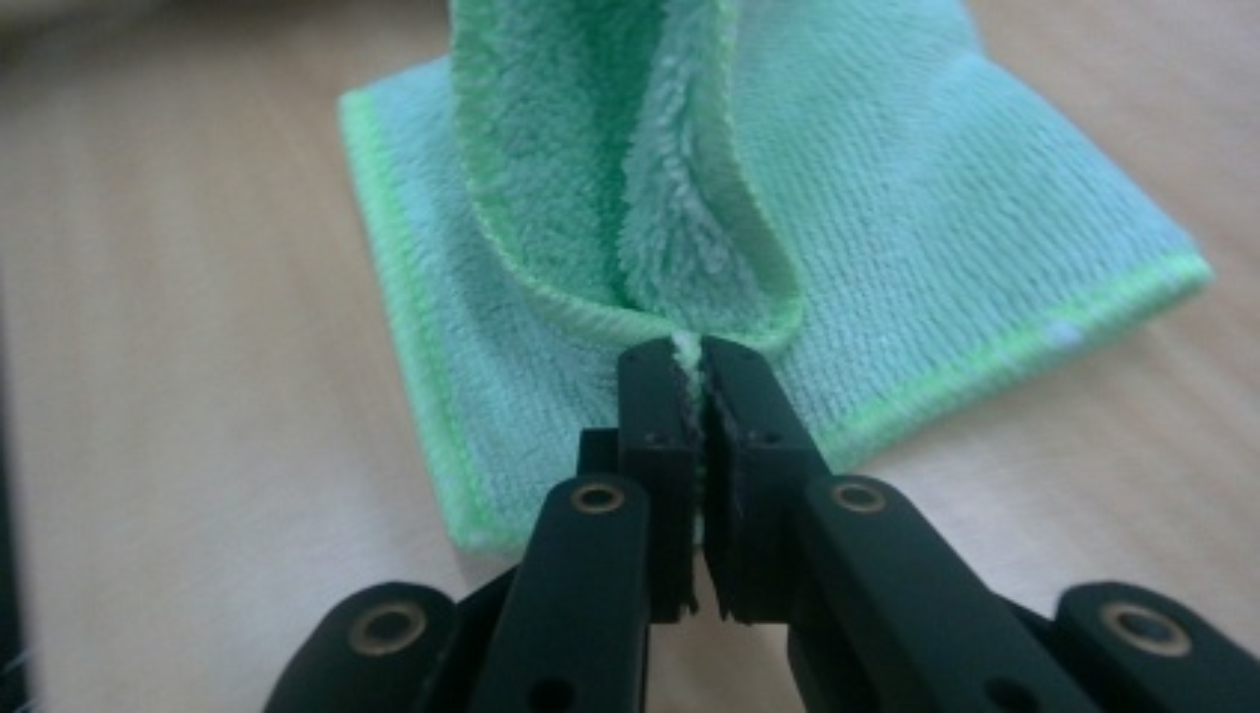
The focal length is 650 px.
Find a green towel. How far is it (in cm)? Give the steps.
Pixel: (768, 173)
Edge pixels: (388, 297), (1079, 135)
Size in pixels = sqrt((1079 - 388)^2 + (297 - 135)^2) = 710 px
Actual size ≈ 12.3 cm
Distance from the camera = focal length * actual size / size in pixels = 650 * 12.3 / 710 = 11.3 cm
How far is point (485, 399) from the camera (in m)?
0.102
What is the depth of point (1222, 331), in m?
0.114
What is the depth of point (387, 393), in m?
0.136
